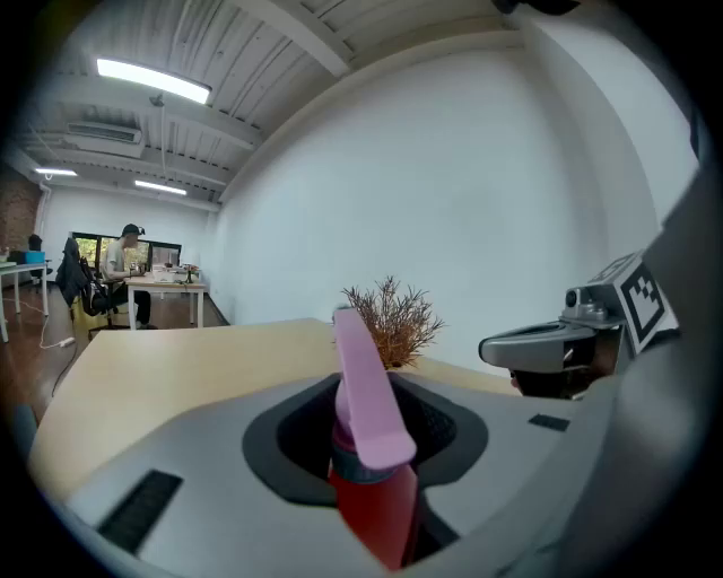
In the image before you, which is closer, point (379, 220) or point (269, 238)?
point (379, 220)

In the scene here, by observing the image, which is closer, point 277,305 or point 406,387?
point 406,387

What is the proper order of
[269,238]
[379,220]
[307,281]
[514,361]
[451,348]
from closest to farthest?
[514,361]
[451,348]
[379,220]
[307,281]
[269,238]

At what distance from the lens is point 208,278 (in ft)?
11.091

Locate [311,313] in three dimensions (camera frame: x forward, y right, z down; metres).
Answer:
(1.082, -0.330, 0.157)

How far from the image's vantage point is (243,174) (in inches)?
94.34

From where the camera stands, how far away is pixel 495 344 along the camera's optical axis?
0.403ft

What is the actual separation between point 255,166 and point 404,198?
106.20 inches

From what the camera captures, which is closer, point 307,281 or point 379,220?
point 379,220

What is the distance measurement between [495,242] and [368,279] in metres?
0.559

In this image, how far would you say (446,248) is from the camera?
61.1cm

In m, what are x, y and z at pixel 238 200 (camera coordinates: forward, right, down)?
(2.318, -2.070, -1.505)

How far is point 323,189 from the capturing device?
108.5 cm

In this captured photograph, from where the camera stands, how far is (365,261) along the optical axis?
84.3cm

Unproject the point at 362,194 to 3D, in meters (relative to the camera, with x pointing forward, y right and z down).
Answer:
(0.878, 0.002, -0.529)

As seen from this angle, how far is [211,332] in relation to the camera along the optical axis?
0.535 meters

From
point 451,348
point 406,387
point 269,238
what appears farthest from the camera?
point 269,238

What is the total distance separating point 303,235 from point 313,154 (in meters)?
0.761

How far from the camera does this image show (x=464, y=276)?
1.861 feet

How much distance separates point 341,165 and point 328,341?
1096 millimetres

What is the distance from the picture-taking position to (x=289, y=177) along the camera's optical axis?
54.84 inches

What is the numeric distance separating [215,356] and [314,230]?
939mm

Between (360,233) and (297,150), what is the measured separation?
1.355 meters
